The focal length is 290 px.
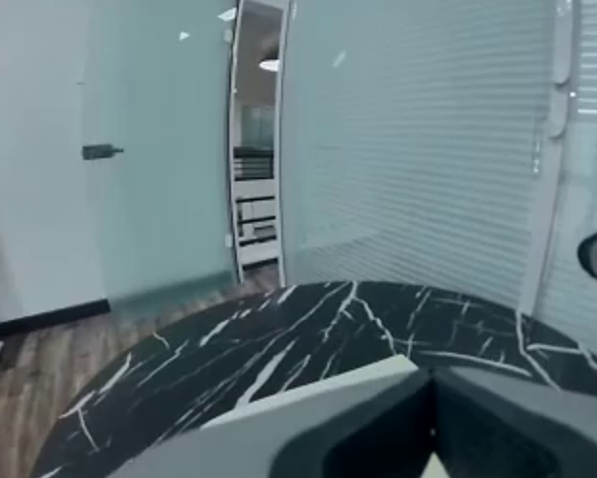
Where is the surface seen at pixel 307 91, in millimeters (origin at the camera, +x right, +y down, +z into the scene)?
(5, -534, 1027)

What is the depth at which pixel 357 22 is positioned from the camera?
2.470 feet

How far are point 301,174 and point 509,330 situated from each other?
0.914 meters

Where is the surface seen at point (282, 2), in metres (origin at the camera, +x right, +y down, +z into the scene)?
(-0.274, -1.822, 2.014)

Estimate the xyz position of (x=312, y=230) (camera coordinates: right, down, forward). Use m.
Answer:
(0.052, -0.033, 1.128)

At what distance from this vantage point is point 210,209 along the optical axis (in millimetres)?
2062

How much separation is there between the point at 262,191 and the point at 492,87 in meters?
2.207

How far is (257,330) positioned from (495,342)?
0.411m

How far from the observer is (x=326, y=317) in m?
0.543

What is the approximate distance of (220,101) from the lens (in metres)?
1.901

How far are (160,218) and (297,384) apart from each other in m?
1.753

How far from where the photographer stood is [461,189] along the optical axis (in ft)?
1.828

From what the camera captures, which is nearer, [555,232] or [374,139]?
[555,232]

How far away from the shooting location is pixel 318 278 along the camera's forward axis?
1.159m

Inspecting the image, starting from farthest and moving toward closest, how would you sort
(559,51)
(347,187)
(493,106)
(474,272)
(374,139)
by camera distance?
(347,187) → (374,139) → (474,272) → (493,106) → (559,51)

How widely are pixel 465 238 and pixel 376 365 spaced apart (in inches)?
15.84

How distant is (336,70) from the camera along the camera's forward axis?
86.7cm

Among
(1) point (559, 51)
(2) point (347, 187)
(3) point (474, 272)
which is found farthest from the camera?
(2) point (347, 187)

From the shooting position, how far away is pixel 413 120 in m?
0.641

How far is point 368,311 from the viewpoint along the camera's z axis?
1.785 ft

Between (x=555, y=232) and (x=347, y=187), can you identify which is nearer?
(x=555, y=232)

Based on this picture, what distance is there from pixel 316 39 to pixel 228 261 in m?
1.639

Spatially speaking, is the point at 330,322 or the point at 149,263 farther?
the point at 149,263
